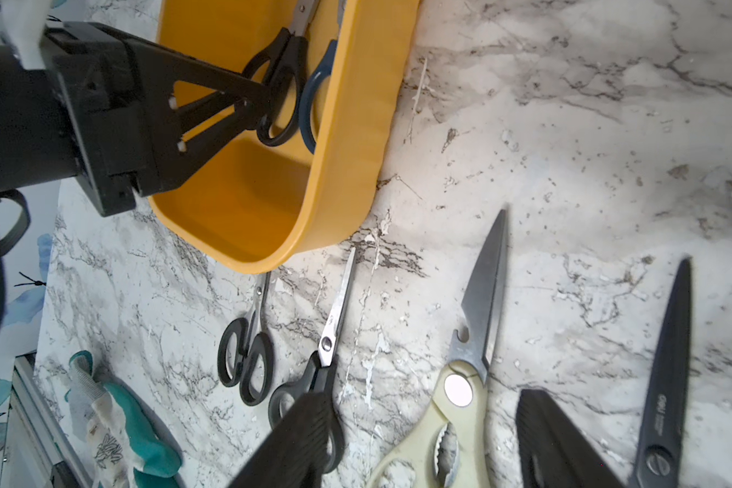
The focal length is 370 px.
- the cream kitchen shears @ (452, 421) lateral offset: 0.02m to the right.
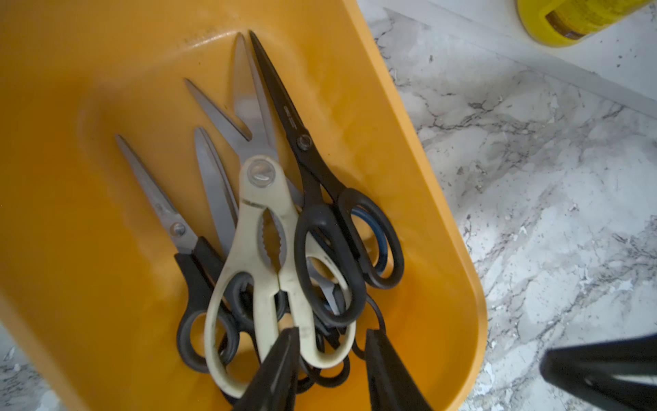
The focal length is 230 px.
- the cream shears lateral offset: 0.03m to the left.
